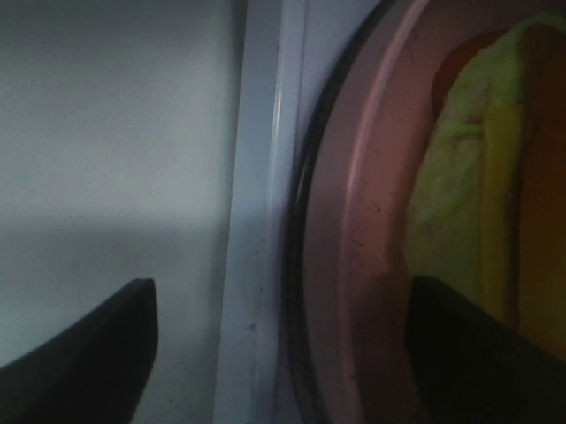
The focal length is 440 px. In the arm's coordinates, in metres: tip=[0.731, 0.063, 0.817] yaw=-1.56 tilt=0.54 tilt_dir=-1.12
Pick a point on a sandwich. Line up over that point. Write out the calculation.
Sandwich: pixel (469, 193)
Where the gripper would land: (261, 293)
Offset right in the image ≈ 0.057 m
Offset up in the image ≈ 0.029 m
Image right, in the arm's axes = (cos(yaw), sin(yaw)) = (cos(-1.56), sin(-1.56)) = (0.011, -1.000)
Image up, in the arm's axes = (-sin(yaw), cos(yaw)) = (1.000, 0.011)
Move = offset right × image right + offset up × image up = 0.057 × (0.011, -1.000) + 0.029 × (1.000, 0.011) = (0.030, -0.057) m
Goal = tip + move = (0.731, 0.063) + (0.030, -0.057) = (0.761, 0.006) m
Length of the move = √(0.030² + (-0.057)²) = 0.064 m
Lined up before the move (within 0.02 m)? 0.064 ≥ 0.02, so no
